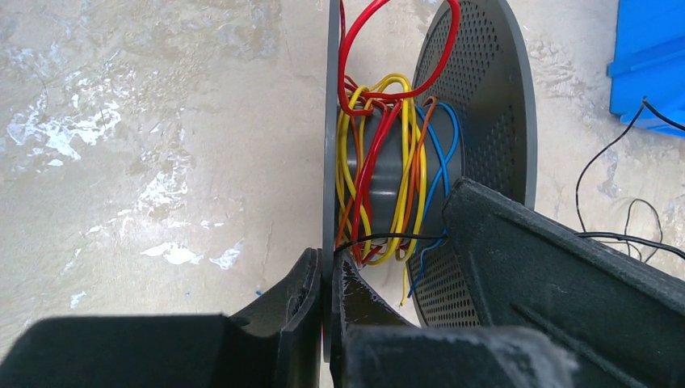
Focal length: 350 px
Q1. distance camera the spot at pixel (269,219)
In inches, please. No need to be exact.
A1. Around 11 inches

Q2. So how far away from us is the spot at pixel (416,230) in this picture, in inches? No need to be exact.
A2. Around 7 inches

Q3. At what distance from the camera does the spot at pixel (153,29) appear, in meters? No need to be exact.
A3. Around 0.26 meters

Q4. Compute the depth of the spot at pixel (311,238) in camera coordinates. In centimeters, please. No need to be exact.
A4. Around 30 centimeters

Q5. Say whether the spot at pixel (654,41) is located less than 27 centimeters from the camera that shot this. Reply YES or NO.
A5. NO

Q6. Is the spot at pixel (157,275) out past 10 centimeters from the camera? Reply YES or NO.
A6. YES

